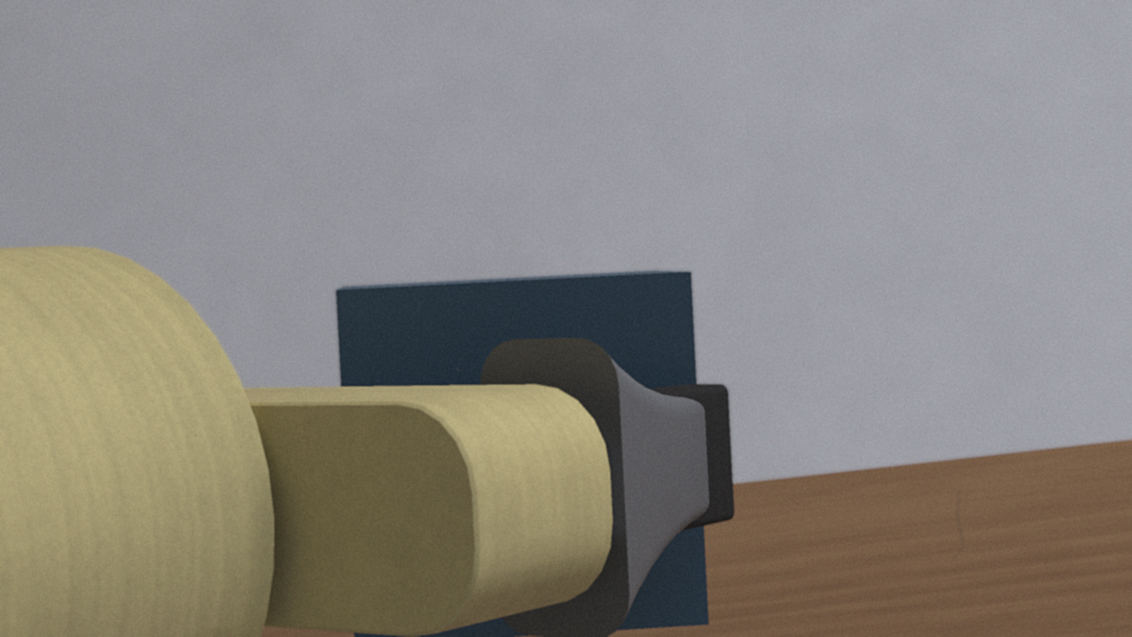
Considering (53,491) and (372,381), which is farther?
(372,381)

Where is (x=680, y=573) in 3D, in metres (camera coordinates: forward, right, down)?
(0.373, 0.018, 0.039)

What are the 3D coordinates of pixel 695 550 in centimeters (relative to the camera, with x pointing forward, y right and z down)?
(37.3, 2.0, 3.6)

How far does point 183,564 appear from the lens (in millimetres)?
288

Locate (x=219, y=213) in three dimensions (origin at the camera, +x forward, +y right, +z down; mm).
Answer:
(1330, -190, -57)

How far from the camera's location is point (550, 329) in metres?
0.371

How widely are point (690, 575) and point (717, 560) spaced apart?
0.502ft

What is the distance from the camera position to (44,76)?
1369 mm

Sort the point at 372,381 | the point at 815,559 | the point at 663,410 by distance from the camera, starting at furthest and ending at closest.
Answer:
1. the point at 815,559
2. the point at 372,381
3. the point at 663,410

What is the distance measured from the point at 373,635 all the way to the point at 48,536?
106mm

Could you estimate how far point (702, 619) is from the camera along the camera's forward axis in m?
0.374

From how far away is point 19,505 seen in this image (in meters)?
0.269

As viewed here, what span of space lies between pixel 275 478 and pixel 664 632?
22.6 cm

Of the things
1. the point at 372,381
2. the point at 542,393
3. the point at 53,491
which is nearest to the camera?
the point at 53,491

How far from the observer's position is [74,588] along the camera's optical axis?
274 mm

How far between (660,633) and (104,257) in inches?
9.18

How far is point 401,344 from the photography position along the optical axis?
0.369 meters

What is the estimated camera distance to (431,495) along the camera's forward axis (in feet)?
0.949

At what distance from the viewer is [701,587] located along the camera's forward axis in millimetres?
373

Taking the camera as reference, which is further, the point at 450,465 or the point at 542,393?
the point at 542,393

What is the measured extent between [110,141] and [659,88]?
30.7 centimetres

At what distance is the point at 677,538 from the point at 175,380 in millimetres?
105

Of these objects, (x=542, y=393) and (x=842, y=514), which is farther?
(x=842, y=514)
